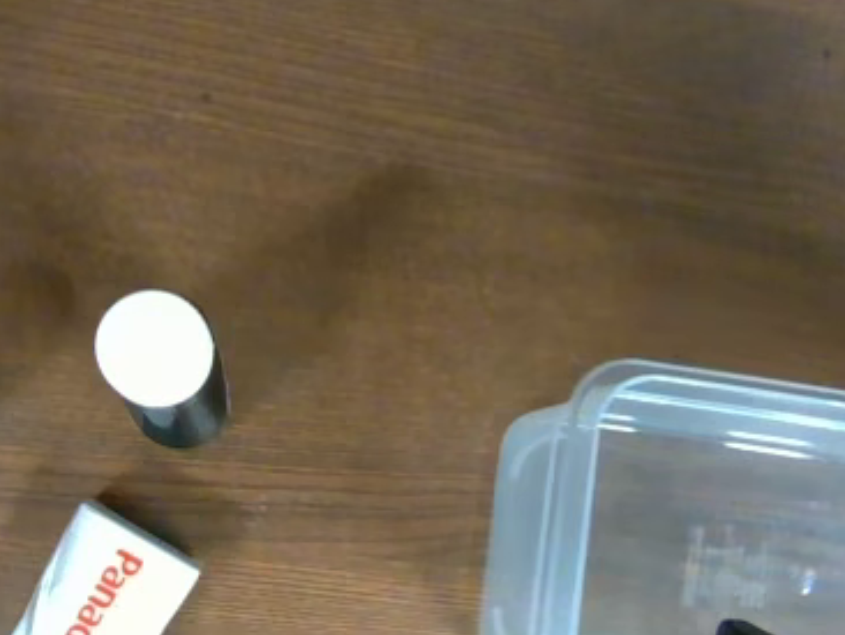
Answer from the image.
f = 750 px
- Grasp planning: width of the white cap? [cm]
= 3.1
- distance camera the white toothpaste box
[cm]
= 26.8
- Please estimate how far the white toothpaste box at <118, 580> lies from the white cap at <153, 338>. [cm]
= 11.2
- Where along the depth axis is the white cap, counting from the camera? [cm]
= 19.7
